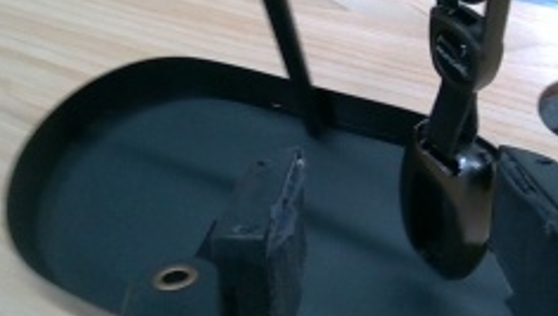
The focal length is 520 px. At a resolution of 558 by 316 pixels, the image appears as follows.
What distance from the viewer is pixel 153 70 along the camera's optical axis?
0.34 m

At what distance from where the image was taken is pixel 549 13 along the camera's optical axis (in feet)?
1.11

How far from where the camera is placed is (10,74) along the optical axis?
0.41 meters

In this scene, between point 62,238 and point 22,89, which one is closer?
point 62,238

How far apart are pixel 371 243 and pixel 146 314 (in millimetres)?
221

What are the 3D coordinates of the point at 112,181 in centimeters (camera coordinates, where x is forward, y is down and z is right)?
(33.4, 1.5, -9.9)

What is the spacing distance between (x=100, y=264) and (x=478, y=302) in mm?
205

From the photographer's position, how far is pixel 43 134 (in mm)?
333

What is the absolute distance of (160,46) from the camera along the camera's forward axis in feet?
1.30

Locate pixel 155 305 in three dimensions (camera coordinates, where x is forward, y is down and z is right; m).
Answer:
(0.066, 0.018, -0.015)

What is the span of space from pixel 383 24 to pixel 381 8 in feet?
0.06

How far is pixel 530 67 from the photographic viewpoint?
0.32m

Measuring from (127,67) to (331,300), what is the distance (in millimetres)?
195

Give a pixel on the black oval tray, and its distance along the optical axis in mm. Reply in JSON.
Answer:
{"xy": [148, 184], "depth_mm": 326}

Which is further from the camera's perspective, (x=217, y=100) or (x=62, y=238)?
(x=217, y=100)

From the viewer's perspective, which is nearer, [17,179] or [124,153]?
[17,179]

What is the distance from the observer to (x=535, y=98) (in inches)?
11.92

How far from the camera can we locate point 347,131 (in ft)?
1.03
